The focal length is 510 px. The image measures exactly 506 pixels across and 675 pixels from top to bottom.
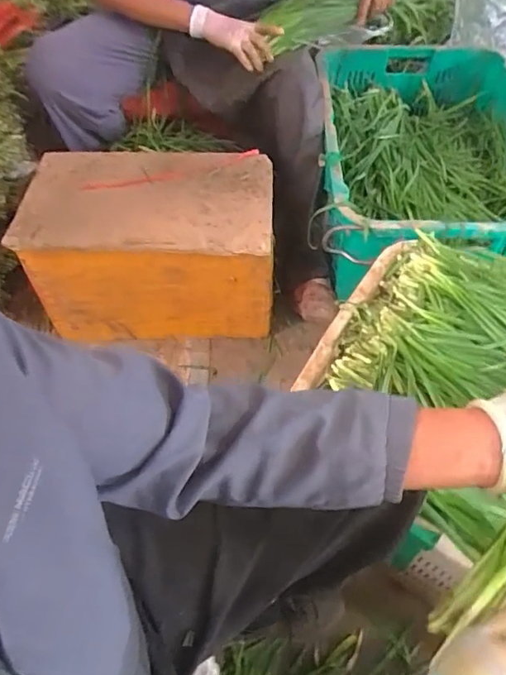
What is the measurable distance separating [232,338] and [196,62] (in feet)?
2.026

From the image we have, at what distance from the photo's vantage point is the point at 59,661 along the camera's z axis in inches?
10.77

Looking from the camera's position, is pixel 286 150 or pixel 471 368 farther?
pixel 286 150

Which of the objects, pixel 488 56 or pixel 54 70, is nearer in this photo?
pixel 54 70

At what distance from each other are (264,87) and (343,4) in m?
0.235

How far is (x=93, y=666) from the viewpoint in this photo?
292 millimetres

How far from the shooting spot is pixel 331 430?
419 millimetres

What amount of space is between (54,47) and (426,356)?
1.013 m

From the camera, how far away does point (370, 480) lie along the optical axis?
0.413 meters

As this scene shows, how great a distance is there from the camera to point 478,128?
50.16 inches

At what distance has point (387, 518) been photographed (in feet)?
1.543

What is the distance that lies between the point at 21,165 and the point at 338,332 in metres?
0.927

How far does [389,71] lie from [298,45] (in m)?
0.384

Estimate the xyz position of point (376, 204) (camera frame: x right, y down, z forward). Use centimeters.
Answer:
(27.4, -29.4, 113.3)

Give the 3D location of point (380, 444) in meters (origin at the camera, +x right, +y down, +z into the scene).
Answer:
(0.102, 0.085, 0.409)

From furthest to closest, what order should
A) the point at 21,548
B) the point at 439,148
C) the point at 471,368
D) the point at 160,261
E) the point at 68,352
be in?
the point at 439,148
the point at 160,261
the point at 471,368
the point at 68,352
the point at 21,548

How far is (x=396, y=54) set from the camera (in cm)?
131.8

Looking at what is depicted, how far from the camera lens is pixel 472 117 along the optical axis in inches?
50.26

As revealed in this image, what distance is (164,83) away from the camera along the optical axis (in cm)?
121.2

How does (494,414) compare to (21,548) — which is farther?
(494,414)

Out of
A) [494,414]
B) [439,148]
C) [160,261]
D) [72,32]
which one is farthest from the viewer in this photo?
[439,148]

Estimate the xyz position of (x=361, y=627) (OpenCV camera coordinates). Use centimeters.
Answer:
(18.4, 49.1, 86.8)

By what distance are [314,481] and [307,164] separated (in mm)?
845
